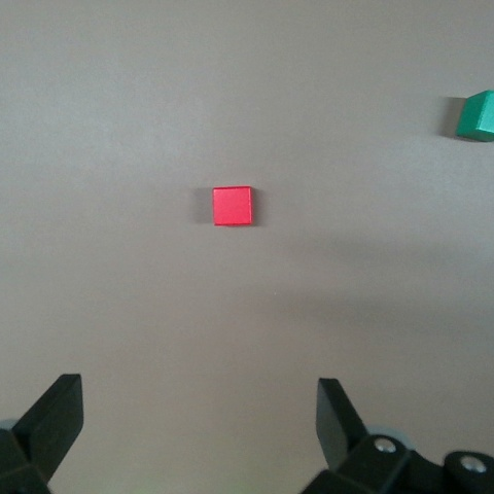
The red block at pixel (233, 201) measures 5.0 centimeters across.
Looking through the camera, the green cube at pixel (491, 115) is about 48.9 centimeters away.
